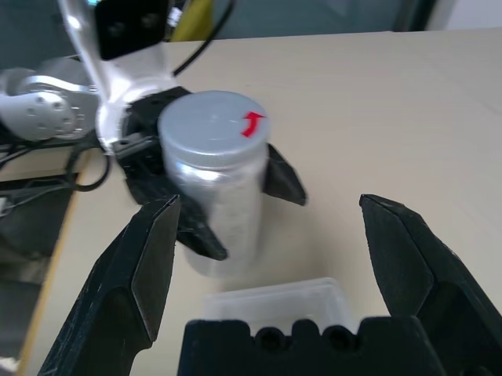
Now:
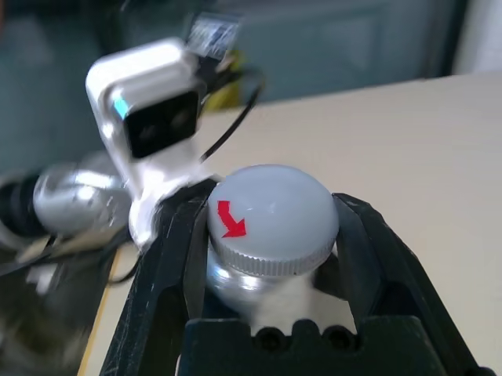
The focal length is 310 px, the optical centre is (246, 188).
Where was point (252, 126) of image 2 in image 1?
[221, 54]
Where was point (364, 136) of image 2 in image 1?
[328, 77]
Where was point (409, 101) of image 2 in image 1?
[375, 50]
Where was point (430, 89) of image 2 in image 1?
[396, 42]
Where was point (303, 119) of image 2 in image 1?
[273, 54]
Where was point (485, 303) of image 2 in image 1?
hidden
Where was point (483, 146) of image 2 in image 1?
[430, 99]
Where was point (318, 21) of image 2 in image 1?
out of view
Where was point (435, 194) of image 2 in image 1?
[381, 134]
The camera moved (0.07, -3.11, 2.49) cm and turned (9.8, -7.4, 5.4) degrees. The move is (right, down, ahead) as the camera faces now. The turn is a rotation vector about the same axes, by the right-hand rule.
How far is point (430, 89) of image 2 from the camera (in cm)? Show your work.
Match in image 1: (396, 42)
Lens distortion: small
With the camera's turn undone = (396, 42) rotated by (-9.8, 7.4, -5.4) degrees = (424, 80)
Shift in y = 80 - 89 = -9 px, too small to triangulate
Depth ≈ 66.9 cm
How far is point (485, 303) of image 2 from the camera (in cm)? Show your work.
Match in image 1: hidden, so can't triangulate
Depth ≈ 25.1 cm
